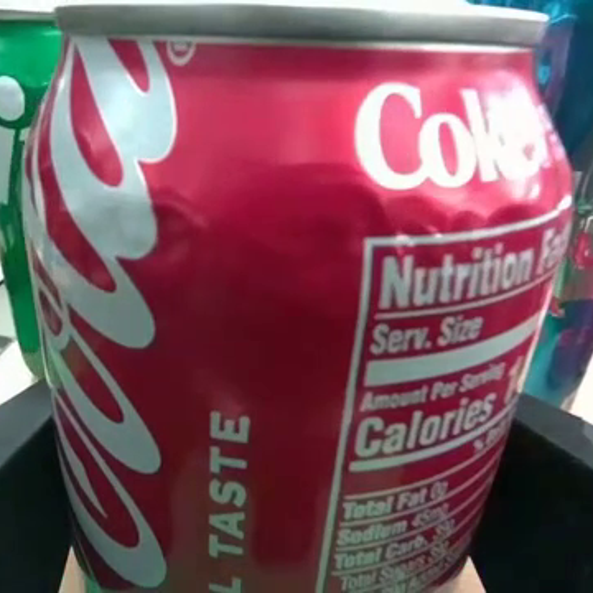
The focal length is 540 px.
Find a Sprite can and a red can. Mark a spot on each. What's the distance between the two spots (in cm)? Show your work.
Sprite can: at (15, 55), depth ≈ 13.4 cm
Red can: at (300, 172), depth ≈ 4.4 cm
Gap in the image plane ≈ 7.6 cm
Depth gap = 13.4 - 4.4 = 9.0 cm
Distance = √(gap in the image plane² + depth gap²) = √(7.6² + 9.0²) = 11.8 cm
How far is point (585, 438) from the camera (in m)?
0.07
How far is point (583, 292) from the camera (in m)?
0.13
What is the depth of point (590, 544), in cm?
6.3
